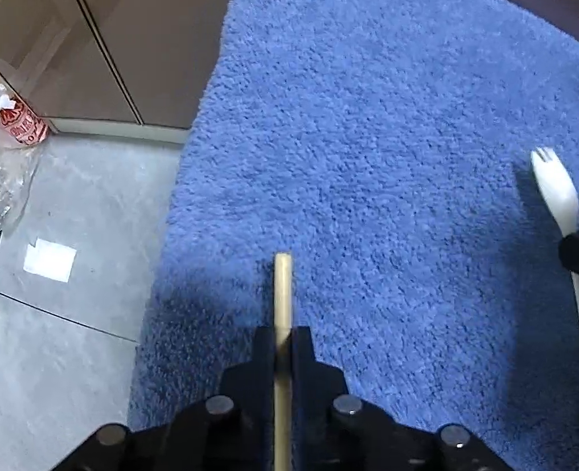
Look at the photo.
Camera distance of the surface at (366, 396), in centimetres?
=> Close to 12.9 cm.
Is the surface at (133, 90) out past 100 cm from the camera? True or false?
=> False.
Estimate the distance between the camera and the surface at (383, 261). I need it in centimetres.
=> Depth: 14.3 cm.
